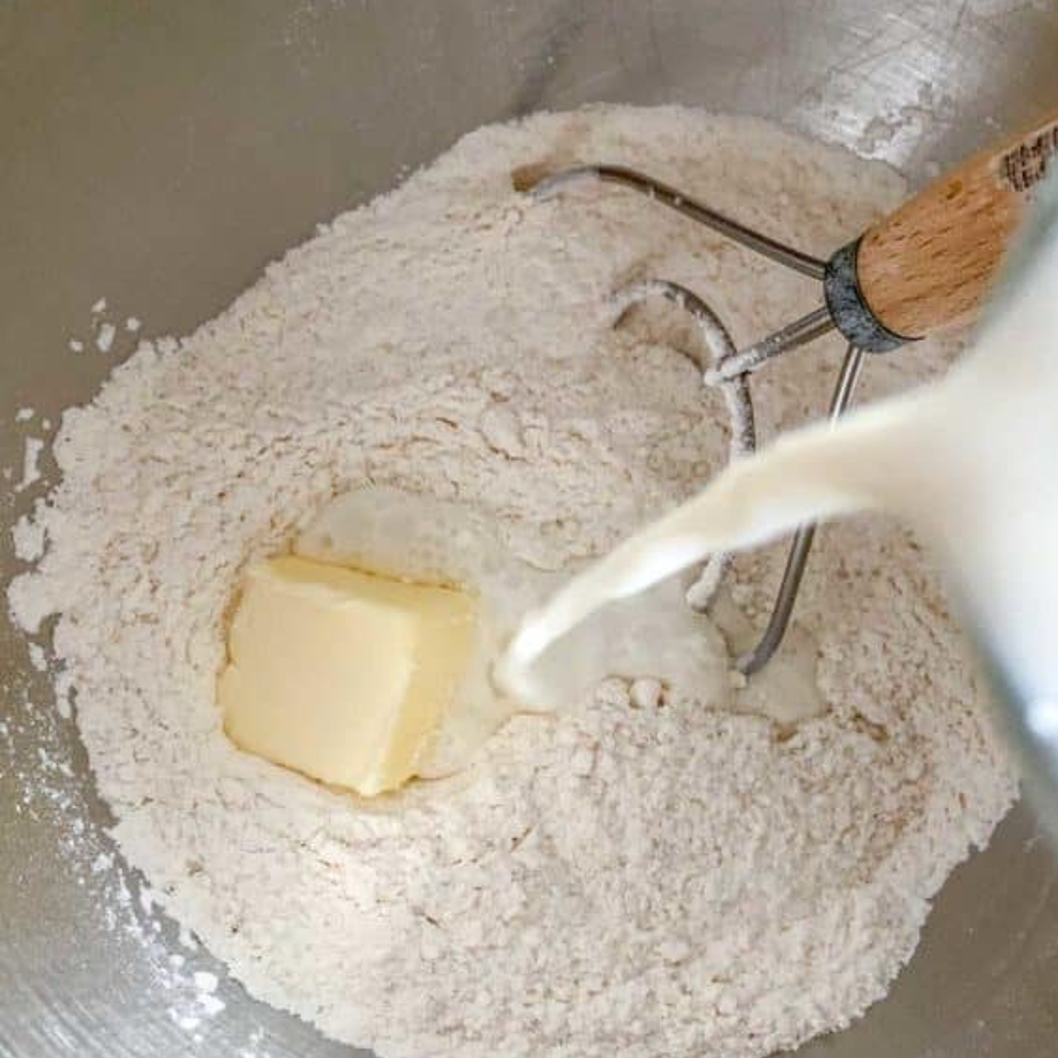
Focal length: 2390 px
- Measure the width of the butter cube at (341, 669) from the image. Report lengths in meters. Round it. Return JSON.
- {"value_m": 0.04}
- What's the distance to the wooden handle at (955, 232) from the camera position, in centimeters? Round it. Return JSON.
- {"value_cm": 38}
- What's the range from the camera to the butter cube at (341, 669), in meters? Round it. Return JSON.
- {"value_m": 0.43}
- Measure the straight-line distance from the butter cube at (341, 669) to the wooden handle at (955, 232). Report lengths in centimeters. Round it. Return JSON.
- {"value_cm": 14}
